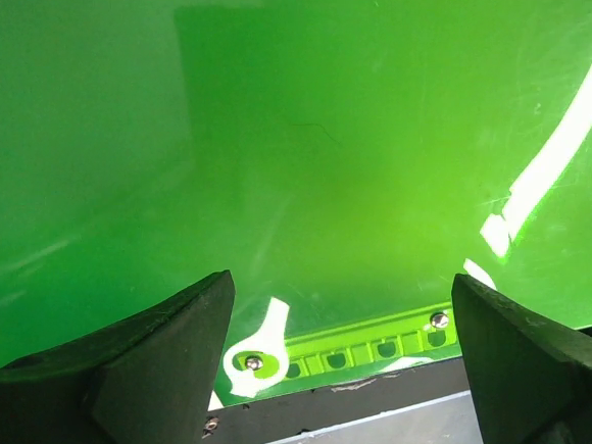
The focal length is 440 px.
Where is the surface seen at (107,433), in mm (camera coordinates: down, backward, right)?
(35, -75, -30)

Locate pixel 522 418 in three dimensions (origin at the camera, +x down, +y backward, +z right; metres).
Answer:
(0.040, -0.083, 0.046)

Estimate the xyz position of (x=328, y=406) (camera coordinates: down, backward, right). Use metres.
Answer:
(0.155, -0.364, 0.027)

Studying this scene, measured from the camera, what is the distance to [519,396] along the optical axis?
0.085 meters

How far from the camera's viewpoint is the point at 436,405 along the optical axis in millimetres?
456

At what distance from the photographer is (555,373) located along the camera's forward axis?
70mm

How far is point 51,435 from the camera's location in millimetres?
63

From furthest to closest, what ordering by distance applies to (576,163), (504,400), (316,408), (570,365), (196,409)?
(316,408) > (576,163) > (196,409) > (504,400) > (570,365)

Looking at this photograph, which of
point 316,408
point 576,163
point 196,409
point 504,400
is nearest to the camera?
point 504,400

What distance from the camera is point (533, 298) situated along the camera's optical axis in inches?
7.14

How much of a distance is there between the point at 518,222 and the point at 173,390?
138 mm

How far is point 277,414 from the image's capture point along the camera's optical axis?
1.116 feet

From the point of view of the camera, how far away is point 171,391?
10.0 cm

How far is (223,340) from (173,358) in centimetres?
3.9

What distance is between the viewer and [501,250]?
17.1 cm

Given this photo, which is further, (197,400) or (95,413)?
(197,400)

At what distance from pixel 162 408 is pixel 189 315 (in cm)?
2.2

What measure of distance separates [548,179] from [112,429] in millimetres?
160

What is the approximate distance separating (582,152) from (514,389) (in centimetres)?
11.1

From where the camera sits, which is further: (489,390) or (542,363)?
(489,390)

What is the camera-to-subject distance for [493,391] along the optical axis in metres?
0.101

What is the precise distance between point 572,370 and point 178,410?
3.28 inches

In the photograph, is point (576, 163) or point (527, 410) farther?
point (576, 163)
